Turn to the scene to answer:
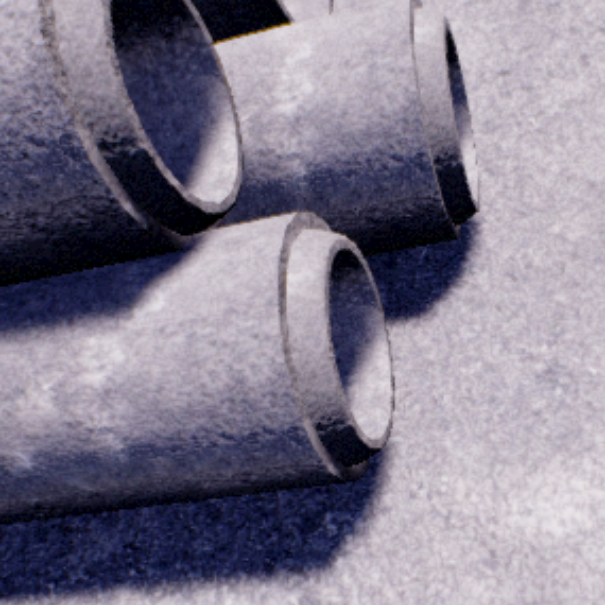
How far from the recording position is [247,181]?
3140 mm

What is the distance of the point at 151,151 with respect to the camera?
2.37m

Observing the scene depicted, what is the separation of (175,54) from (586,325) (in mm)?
1978

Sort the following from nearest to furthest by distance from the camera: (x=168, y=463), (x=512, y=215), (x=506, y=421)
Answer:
(x=168, y=463) < (x=506, y=421) < (x=512, y=215)

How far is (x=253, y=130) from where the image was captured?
3.09m

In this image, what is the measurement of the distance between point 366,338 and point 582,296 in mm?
997

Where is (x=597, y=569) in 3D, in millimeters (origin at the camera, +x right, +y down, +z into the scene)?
(1060, 959, 2190)

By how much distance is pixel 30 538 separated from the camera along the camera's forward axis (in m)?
3.34

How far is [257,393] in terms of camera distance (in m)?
2.30

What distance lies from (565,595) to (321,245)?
154 cm

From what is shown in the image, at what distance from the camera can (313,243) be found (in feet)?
8.36

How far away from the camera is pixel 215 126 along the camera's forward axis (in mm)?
3046

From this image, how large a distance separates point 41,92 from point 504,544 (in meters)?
2.08

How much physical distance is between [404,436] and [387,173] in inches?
43.5

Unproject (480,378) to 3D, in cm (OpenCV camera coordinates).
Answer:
(78, 33, 289)

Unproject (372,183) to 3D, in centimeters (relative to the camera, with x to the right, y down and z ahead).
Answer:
(32, -48, 299)

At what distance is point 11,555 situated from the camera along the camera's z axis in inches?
131

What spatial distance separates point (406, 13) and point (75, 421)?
6.65ft

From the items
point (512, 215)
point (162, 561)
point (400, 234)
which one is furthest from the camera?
point (512, 215)

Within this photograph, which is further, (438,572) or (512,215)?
(512,215)

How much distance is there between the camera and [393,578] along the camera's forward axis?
98.0 inches

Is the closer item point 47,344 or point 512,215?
point 47,344

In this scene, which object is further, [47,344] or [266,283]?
[47,344]
